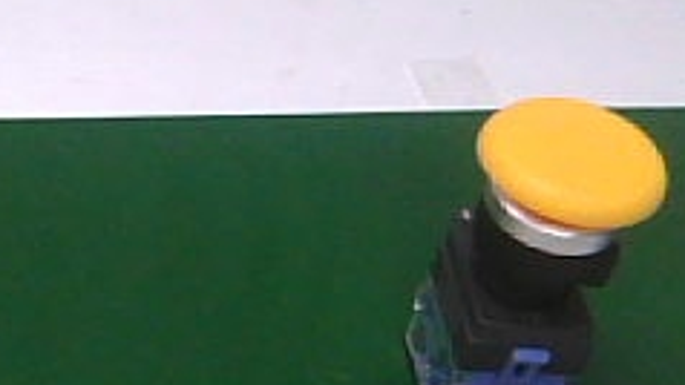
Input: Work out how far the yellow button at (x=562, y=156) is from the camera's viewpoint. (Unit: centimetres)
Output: 29 centimetres
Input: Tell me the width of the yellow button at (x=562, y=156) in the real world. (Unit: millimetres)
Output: 39 millimetres
